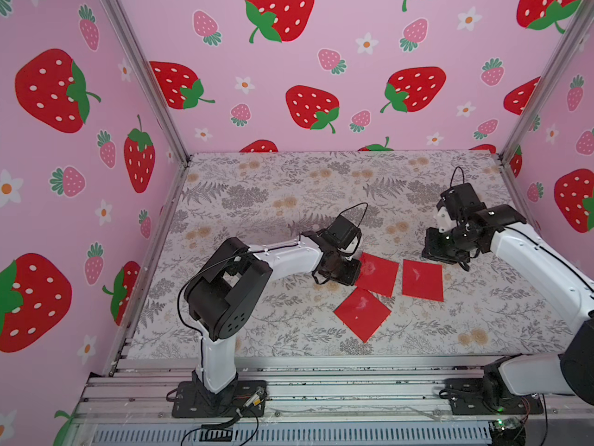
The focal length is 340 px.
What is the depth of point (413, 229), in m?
1.04
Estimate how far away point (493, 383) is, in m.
0.66
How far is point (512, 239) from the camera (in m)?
0.55
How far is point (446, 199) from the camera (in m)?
0.70
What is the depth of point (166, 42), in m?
0.94
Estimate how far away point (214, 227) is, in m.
1.05
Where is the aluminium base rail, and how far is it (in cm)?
(311, 399), 76.4 cm
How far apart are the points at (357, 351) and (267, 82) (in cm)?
80.7
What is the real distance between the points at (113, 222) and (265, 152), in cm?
54.6
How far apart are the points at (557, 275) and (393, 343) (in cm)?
46.4
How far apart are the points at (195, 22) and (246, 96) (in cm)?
25.0
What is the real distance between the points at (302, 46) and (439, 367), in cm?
91.5
